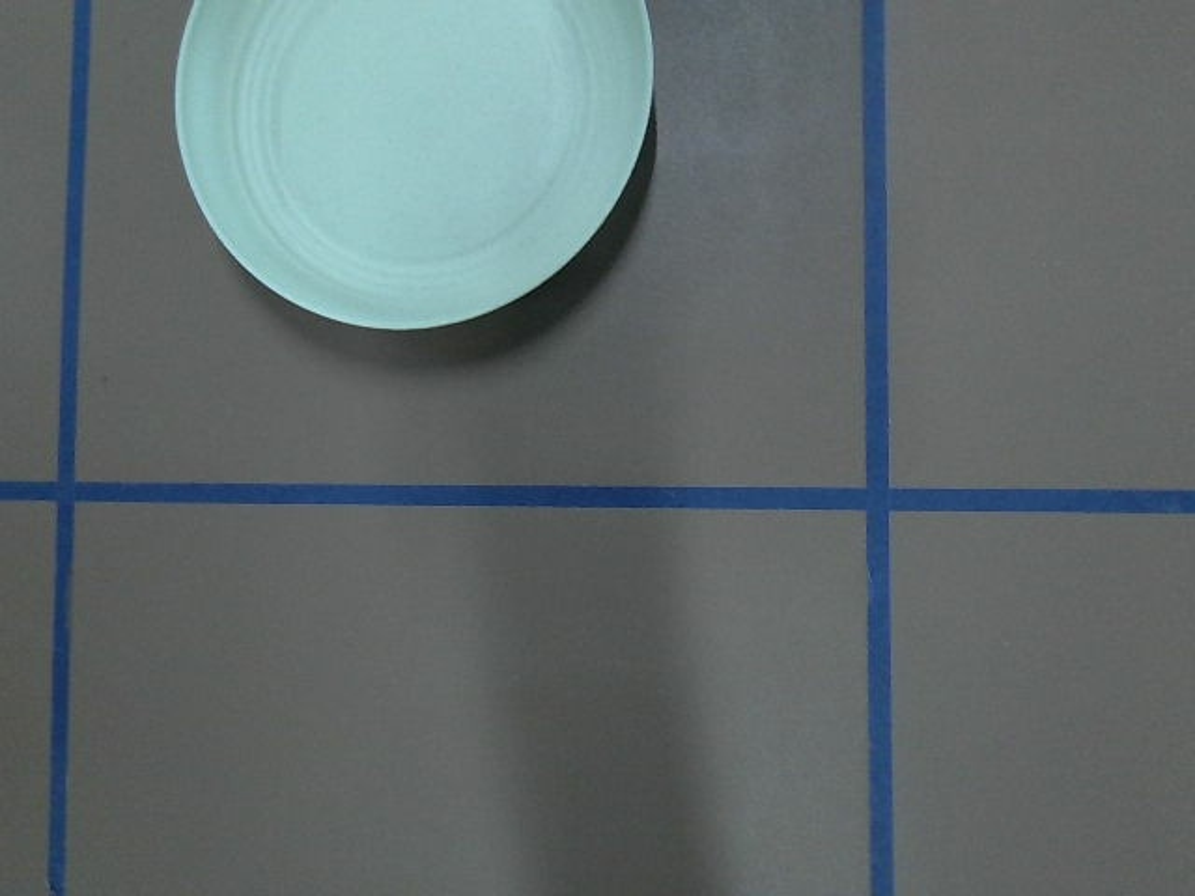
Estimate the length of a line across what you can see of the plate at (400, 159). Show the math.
Physical size ≈ 21.5 cm
Opposite edges: (185, 164), (633, 164)
Size in pixels = 633 − 185 = 448 px
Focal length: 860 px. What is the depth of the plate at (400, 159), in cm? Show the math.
Distance from the camera = focal length × physical size / size in pixels = 860 × 21.5 / 448 = 41.3 cm
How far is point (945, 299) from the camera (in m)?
0.39
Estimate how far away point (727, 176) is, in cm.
40.3
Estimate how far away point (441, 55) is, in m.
0.42
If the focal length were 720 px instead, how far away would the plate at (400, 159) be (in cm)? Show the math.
Distance from the camera = focal length × physical size / size in pixels = 720 × 21.5 / 448 = 34.6 cm
